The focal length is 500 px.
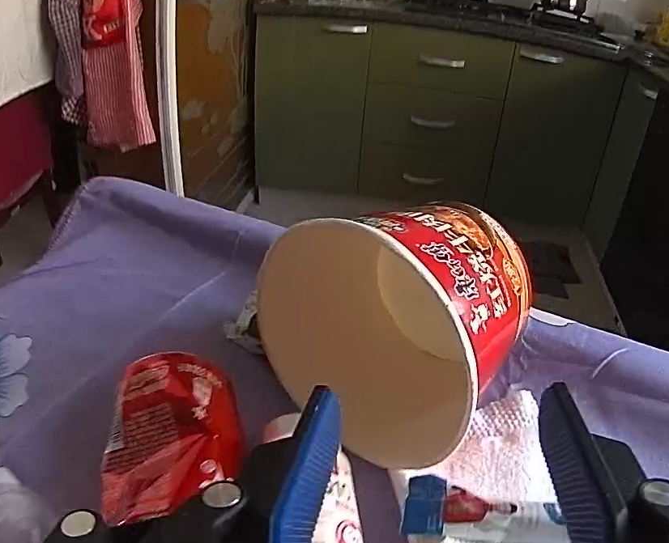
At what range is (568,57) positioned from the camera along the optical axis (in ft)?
4.694

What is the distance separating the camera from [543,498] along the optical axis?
0.216m

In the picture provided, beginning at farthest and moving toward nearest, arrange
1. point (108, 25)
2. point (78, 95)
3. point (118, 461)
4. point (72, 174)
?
point (72, 174), point (78, 95), point (108, 25), point (118, 461)

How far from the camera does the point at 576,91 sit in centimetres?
148.5

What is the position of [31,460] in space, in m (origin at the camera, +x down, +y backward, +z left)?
(0.111, -0.249, 0.191)

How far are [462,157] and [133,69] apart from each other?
1.153m

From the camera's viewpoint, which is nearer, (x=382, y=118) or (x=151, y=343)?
(x=151, y=343)

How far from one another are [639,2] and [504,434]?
7.273 feet

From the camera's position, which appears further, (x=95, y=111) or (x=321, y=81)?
(x=321, y=81)

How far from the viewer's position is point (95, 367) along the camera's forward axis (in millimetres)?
313

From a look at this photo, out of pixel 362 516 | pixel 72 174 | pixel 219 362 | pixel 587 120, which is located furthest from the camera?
pixel 587 120

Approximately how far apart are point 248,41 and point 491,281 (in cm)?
161.9

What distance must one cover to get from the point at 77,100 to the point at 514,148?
1.424 metres

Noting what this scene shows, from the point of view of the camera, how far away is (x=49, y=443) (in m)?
0.260

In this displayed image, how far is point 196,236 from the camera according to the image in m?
0.439

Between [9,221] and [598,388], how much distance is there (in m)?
1.405

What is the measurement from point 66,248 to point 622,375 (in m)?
0.483

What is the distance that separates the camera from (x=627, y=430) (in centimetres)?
26.9

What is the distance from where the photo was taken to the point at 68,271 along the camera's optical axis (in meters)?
0.400

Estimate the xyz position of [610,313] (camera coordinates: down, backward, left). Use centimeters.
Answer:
(13.7, -143.3, -88.5)

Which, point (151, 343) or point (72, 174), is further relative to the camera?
point (72, 174)

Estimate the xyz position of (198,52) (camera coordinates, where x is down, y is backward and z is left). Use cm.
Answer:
(-58.7, -123.4, 39.1)

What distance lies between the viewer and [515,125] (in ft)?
5.264
